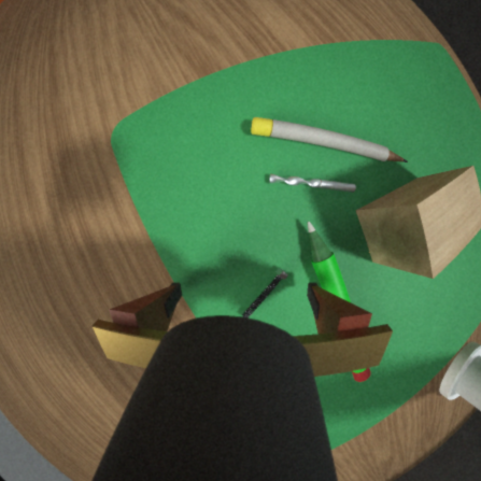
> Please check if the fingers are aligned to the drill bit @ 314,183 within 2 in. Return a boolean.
False
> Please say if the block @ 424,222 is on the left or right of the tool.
That's right.
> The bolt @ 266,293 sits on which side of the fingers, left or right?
Confirmed: right.
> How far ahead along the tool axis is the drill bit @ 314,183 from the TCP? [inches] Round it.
I'd say 1 in.
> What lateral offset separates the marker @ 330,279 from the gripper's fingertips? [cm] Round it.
It comes to 5 cm right.
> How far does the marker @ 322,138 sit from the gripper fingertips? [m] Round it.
roughly 0.11 m
